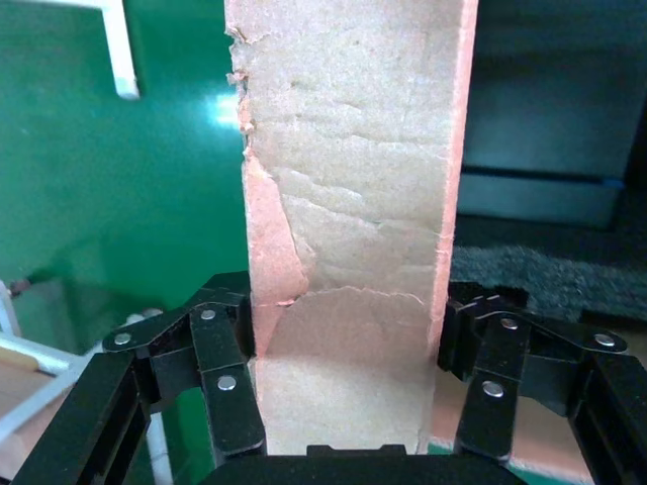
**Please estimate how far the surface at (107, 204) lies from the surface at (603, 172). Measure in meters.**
1.54 metres

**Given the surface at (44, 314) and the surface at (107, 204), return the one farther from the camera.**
the surface at (44, 314)

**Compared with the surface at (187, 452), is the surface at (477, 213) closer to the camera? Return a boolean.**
true

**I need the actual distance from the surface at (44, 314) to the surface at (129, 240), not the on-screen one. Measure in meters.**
0.81 metres

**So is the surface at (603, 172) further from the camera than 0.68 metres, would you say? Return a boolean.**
false

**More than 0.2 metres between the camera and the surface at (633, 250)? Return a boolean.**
true

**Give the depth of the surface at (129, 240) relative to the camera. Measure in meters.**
1.59 metres

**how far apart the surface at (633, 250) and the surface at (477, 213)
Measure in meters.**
0.13 metres

